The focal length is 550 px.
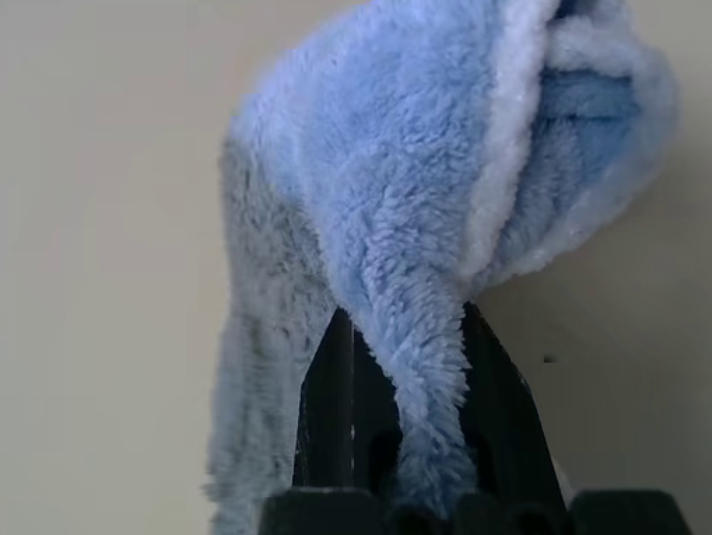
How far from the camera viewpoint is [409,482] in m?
0.077

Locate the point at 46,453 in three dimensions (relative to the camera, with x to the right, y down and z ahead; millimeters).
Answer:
(-114, 69, 205)

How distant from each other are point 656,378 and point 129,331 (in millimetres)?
177

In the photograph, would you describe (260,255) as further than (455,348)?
Yes

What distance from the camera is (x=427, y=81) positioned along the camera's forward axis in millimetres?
92

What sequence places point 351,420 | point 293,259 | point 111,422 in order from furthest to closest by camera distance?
point 111,422 > point 293,259 > point 351,420

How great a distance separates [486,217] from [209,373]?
13.3 cm

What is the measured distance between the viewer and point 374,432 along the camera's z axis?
0.080 metres

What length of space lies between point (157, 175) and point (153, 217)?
0.018 metres

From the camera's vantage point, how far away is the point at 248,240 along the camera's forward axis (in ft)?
0.462

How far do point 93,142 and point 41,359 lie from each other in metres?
0.093

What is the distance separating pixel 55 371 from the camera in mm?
212

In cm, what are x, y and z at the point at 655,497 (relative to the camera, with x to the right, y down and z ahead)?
(3.4, 2.6, 6.3)

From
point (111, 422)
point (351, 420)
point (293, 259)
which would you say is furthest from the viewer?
point (111, 422)

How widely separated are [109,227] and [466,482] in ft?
0.624

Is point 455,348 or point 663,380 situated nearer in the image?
point 455,348

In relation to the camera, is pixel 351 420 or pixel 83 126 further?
pixel 83 126

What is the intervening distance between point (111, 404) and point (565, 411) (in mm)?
156

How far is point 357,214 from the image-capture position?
0.304 ft

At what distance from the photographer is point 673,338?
0.156 meters

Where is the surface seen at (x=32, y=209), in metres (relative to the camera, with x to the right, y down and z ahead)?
(-0.140, -0.025, 0.237)

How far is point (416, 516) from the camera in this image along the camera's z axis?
0.064 metres

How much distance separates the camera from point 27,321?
0.222m
